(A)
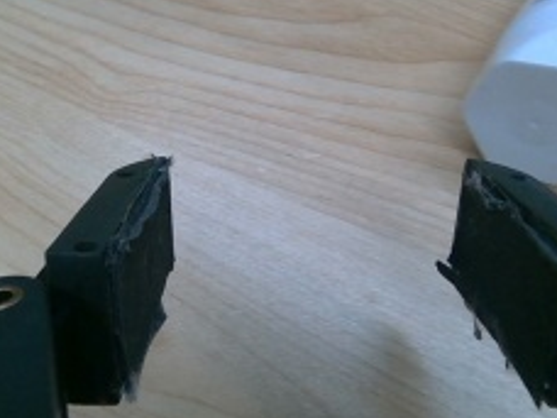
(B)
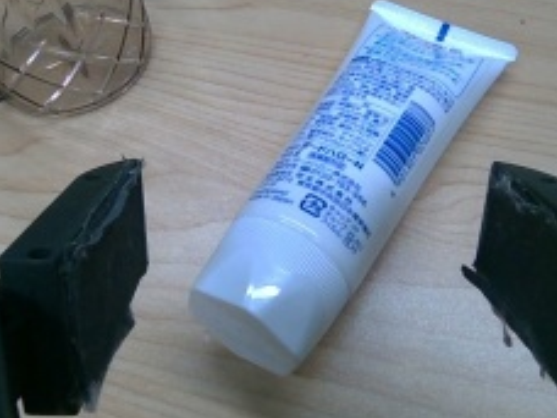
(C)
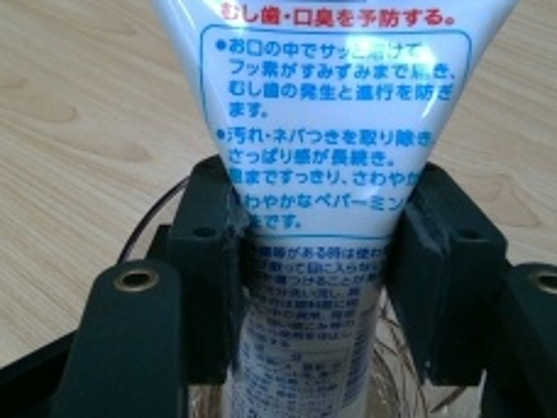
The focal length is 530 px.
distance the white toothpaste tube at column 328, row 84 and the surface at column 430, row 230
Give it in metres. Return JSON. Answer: {"result_m": 0.026}
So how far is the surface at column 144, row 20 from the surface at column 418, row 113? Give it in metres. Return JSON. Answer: {"result_m": 0.262}
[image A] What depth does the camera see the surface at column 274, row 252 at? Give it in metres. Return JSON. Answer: {"result_m": 0.135}
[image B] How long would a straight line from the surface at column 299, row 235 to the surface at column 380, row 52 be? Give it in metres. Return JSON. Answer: {"result_m": 0.086}
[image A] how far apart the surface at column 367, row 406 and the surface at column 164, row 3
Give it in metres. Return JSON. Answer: {"result_m": 0.147}
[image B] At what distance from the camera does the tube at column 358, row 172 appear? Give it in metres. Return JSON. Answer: {"result_m": 0.150}
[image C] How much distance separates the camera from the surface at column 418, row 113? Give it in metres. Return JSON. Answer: {"result_m": 0.078}
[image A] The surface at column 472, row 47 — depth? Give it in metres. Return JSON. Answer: {"result_m": 0.176}
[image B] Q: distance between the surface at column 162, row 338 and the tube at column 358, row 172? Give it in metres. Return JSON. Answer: {"result_m": 0.078}
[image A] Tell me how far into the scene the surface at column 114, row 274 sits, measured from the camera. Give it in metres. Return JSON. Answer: {"result_m": 0.068}
